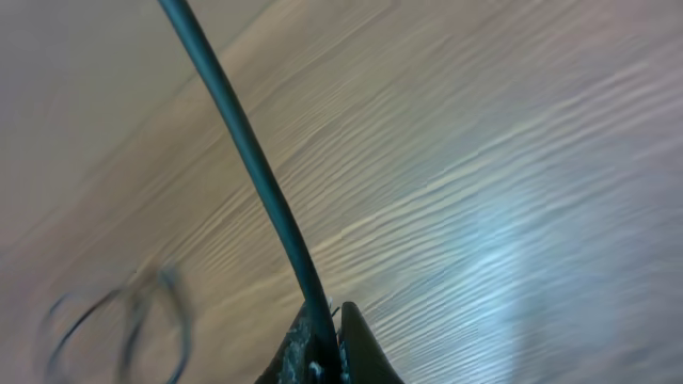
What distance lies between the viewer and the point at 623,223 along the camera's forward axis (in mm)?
227

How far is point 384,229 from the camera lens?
1.031 feet

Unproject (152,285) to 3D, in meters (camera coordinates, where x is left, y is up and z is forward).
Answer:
(0.253, -0.129, 0.466)

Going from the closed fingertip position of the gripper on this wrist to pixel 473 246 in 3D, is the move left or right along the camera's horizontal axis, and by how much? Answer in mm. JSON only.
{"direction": "right", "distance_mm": 106}

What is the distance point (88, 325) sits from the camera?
0.52 meters

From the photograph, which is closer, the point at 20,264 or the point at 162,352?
the point at 162,352

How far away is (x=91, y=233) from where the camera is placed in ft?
1.95

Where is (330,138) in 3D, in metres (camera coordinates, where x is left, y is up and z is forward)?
(0.009, 0.057, 0.378)

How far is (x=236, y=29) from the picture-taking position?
529 mm

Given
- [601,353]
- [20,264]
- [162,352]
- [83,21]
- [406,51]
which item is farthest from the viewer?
[20,264]

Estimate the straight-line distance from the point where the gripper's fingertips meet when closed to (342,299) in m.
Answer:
0.23

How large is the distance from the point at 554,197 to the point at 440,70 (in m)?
0.16

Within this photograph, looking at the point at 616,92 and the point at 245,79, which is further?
the point at 245,79

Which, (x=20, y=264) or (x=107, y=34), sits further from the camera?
(x=20, y=264)

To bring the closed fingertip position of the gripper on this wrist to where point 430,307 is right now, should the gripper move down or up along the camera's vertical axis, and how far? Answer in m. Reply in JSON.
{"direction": "down", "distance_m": 0.059}

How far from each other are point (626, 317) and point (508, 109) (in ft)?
0.55

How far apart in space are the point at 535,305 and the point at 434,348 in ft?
0.26

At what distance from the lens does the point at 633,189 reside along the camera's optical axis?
23.0 cm

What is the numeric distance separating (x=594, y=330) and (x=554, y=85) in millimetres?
182

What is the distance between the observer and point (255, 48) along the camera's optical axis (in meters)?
0.50

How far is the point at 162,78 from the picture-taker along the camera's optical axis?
555 mm

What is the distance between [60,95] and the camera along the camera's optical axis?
0.52m

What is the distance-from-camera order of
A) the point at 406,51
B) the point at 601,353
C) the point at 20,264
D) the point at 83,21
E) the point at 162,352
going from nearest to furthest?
the point at 601,353 → the point at 406,51 → the point at 162,352 → the point at 83,21 → the point at 20,264

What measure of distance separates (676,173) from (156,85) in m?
0.64

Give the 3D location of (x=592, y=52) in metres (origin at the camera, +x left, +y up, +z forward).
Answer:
(-0.197, 0.107, 0.266)

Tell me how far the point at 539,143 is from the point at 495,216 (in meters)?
0.07

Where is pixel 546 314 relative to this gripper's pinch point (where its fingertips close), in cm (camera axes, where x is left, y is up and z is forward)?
(-14.3, -5.0, 14.1)
